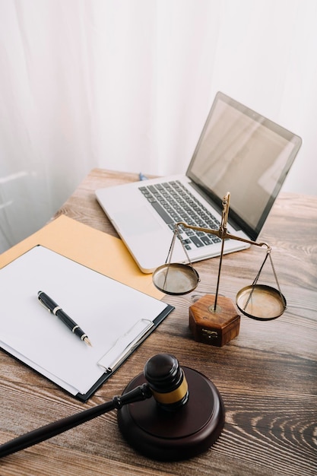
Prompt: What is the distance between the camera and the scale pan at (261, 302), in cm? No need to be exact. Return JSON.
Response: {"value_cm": 87}

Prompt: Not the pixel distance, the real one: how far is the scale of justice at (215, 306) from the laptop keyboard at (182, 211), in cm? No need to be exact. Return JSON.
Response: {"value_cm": 27}

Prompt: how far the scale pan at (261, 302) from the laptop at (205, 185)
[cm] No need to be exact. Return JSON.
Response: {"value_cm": 37}

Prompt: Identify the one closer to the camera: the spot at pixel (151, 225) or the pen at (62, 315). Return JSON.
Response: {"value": "pen at (62, 315)"}

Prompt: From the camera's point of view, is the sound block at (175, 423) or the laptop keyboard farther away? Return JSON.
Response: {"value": "laptop keyboard"}

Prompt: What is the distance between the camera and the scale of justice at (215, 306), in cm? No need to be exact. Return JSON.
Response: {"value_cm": 90}

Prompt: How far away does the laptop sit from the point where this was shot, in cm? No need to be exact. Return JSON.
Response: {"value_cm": 119}

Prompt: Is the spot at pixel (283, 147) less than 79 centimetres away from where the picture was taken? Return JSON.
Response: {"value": false}

